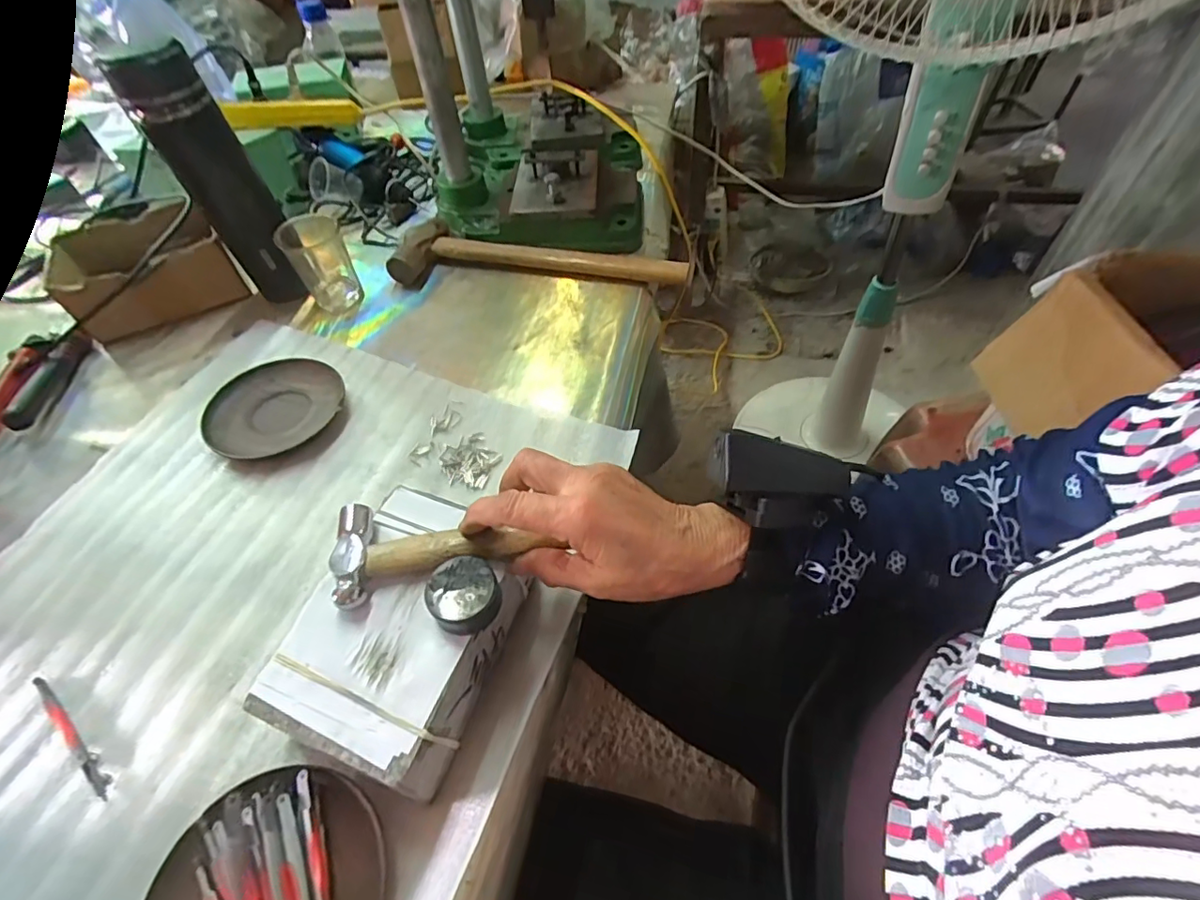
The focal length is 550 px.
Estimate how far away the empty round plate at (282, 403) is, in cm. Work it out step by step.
Edges: (200, 432), (344, 384)
True span ≈ 13.2 cm
Apparent span = √((344 - 200)² + (432 - 384)²) = 152 px
Depth = focal length · true span / apparent span = 550 · 13.2 / 152 = 47.8 cm
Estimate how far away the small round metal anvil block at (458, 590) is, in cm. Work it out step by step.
Edges: (462, 556), (462, 635)
True span ≈ 4.3 cm
Apparent span = 635 - 556 = 79 px
Depth = focal length · true span / apparent span = 550 · 4.3 / 79 = 29.9 cm
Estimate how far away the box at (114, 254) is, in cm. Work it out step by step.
Edges: (49, 296), (221, 242)
True span ≈ 19.6 cm
Apparent span = √((221 - 49)² + (296 - 242)²) = 180 px
Depth = focal length · true span / apparent span = 550 · 19.6 / 180 = 59.9 cm
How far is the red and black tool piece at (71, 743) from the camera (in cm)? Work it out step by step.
Edges: (36, 677), (107, 792)
True span ≈ 8.1 cm
Apparent span = √((107 - 36)² + (792 - 677)²) = 135 px
Depth = focal length · true span / apparent span = 550 · 8.1 / 135 = 33.0 cm
